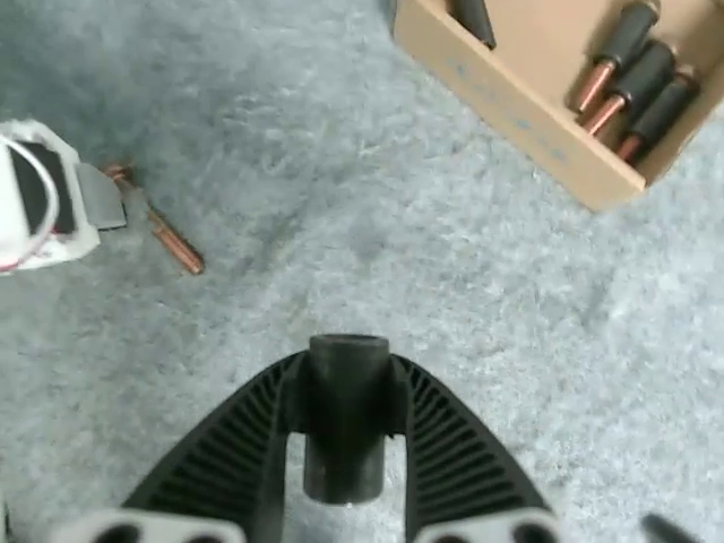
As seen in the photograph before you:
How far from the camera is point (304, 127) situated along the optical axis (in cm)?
28.5

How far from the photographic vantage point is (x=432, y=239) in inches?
11.08

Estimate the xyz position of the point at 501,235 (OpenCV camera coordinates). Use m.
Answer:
(0.070, -0.020, 0.284)

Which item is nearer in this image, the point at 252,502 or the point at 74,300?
the point at 252,502

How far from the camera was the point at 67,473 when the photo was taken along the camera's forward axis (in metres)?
0.260

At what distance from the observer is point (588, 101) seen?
285 millimetres

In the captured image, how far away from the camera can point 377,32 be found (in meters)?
0.292

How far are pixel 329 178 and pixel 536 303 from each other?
13.4 cm

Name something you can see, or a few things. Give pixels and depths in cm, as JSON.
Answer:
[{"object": "black sleeve", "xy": [345, 412], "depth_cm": 11.8}, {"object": "cardboard box", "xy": [533, 125], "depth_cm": 26.0}]

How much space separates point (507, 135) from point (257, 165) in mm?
140

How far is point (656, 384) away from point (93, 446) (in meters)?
0.300

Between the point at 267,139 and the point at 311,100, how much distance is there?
0.033m

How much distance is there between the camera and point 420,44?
274mm

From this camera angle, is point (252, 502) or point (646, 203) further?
point (646, 203)

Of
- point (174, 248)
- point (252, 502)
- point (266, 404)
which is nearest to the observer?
point (252, 502)

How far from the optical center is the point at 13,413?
263mm

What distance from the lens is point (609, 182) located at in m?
0.254

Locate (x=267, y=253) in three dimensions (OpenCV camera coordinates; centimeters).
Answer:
(-5.9, -1.0, 27.7)
